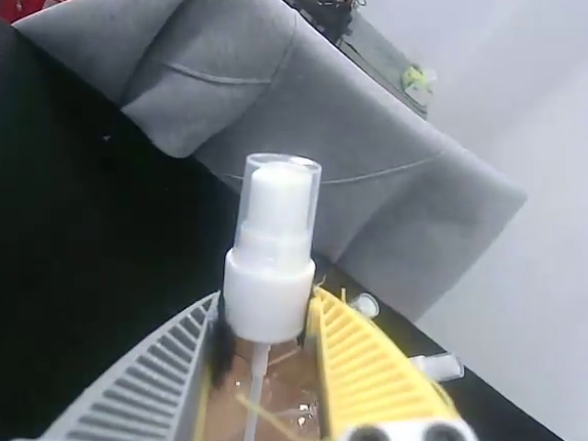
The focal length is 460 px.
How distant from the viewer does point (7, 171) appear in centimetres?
36.6

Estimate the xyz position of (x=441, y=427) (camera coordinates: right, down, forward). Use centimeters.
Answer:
(2.5, 3.5, 7.9)

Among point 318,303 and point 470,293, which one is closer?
point 318,303

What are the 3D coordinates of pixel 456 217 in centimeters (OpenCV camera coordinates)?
(18.4, -0.4, 53.2)

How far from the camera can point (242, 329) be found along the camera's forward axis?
0.124m

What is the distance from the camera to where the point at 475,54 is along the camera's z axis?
4.080 feet

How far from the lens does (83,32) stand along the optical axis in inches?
16.57

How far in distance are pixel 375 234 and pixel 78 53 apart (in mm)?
373

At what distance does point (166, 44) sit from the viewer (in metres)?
0.384

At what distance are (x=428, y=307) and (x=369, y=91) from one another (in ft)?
1.168

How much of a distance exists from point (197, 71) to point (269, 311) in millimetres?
312

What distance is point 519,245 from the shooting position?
104.3 cm

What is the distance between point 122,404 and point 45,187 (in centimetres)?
34.8

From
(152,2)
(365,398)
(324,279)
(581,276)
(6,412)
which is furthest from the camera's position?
(581,276)

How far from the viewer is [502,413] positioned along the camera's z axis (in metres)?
0.623

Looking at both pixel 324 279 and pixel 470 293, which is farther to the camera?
pixel 470 293

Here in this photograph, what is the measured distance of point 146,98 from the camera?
0.431 metres

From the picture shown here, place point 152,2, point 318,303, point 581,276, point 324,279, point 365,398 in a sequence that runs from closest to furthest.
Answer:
point 365,398 → point 318,303 → point 152,2 → point 324,279 → point 581,276

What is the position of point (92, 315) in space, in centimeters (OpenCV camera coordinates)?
(-14.7, 6.9, 33.8)

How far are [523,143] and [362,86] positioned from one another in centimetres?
89.5

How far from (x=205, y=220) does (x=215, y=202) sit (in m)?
0.035

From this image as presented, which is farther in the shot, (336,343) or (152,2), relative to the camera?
(152,2)

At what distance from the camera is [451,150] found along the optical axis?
0.455 meters
